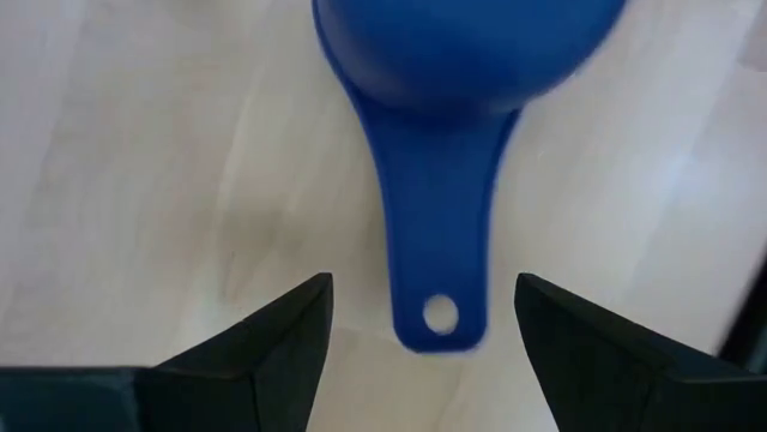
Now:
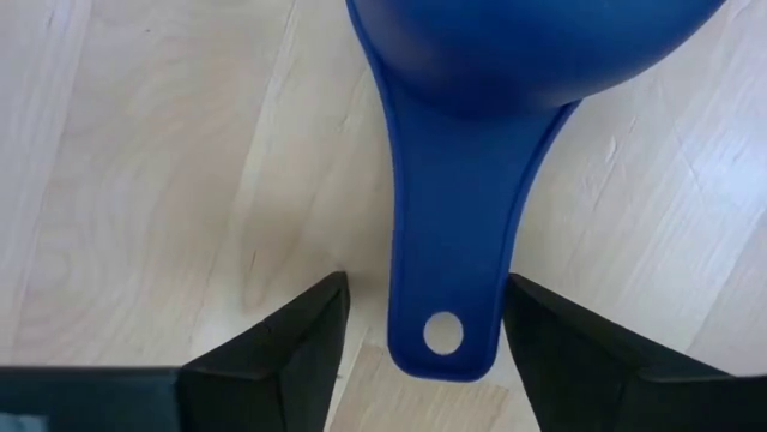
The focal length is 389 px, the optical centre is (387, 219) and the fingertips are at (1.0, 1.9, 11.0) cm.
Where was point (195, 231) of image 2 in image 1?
[180, 230]
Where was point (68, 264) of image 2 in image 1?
[55, 260]
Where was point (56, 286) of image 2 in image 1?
[44, 281]
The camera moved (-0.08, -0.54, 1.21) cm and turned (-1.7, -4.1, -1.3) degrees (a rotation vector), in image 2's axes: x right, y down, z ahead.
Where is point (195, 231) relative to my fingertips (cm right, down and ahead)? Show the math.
In image 1: (180, 230)
Lens distortion: small
Corrected for the turn = (180, 230) rotated by (1.7, 4.1, 1.3) degrees = (214, 214)
Disparity in x = 214 - 195 = 19 px
Pixels from centre = 214 - 387 = -173 px
Depth = (focal length × move right - pixels from centre × move ahead) / disparity = (389 × (-0.08) - (-173) × 1.21) / 19 = (-31.12 - (-209.33)) / 19 = 178.21 / 19 = 9.4 cm
Right of the camera = (x - centre x) × depth / focal length = (195 - 387) × 9.4 / 389 = -4.6 cm
Down from the camera = (y - centre y) × depth / focal length = (231 - 219) × 9.4 / 389 = 0.3 cm
From the fingertips = (right, down, depth) - fingertips = (-4.6, 0.3, 9.4) - (1.0, 1.9, 11.0) = (-5.6, -1.6, -1.6) cm
Is that point where the fingertips would close? no
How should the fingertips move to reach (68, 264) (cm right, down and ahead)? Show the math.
In image 1: (55, 260)
Lens distortion: small
Corrected for the turn = (55, 260) rotated by (1.7, 4.1, 1.3) degrees = (100, 240)
Disparity in x = 100 - 68 = 32 px
Pixels from centre = 100 - 387 = -287 px
Depth = (focal length × move right - pixels from centre × move ahead) / disparity = (389 × (-0.08) - (-287) × 1.21) / 32 = (-31.12 - (-347.27)) / 32 = 316.15 / 32 = 9.9 cm
Right of the camera = (x - centre x) × depth / focal length = (68 - 387) × 9.9 / 389 = -8.1 cm
Down from the camera = (y - centre y) × depth / focal length = (264 - 219) × 9.9 / 389 = 1.1 cm
From the fingertips = (right, down, depth) - fingertips = (-8.1, 1.1, 9.9) - (1.0, 1.9, 11.0) = (-9.1, -0.8, -1.1) cm
Is that point where the fingertips would close? no
